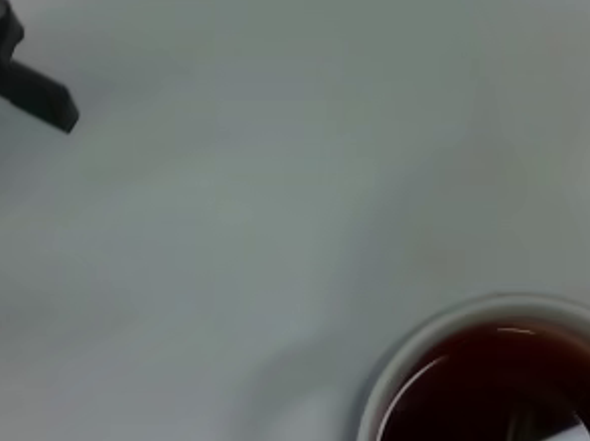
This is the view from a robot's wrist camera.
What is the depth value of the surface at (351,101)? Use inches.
15.8 in

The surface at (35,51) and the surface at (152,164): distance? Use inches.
2.3 in

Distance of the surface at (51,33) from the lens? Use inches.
16.4 in

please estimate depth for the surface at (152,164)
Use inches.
15.8 in

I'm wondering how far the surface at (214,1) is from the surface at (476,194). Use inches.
4.4 in

